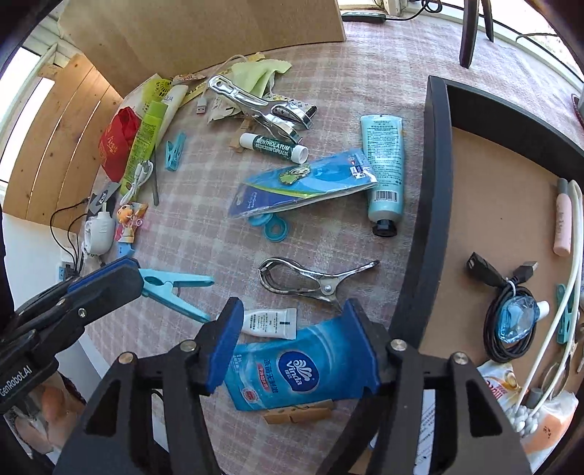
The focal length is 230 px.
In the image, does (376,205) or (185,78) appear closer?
(376,205)

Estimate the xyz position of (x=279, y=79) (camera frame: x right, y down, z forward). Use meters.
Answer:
(-0.016, -0.195, 0.214)

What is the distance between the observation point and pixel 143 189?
266 millimetres

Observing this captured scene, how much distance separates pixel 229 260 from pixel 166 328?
0.116 metres

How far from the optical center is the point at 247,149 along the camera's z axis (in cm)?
20.7

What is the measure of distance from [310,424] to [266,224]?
0.570 ft

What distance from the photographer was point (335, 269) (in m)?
0.160

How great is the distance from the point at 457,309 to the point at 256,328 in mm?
151

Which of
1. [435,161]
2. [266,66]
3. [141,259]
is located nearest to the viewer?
[435,161]

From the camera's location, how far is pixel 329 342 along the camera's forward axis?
14.9cm

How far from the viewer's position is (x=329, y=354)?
0.480 ft

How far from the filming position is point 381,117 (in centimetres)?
16.3

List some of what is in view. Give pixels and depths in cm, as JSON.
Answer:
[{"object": "blue tissue pack", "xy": [292, 369], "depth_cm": 15.2}]

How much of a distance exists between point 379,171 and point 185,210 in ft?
0.638

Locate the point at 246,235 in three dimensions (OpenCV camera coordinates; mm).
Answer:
(-39, -7, 190)

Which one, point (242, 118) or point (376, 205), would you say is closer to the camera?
point (376, 205)

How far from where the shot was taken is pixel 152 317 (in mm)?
219

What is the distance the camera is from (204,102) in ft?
0.804
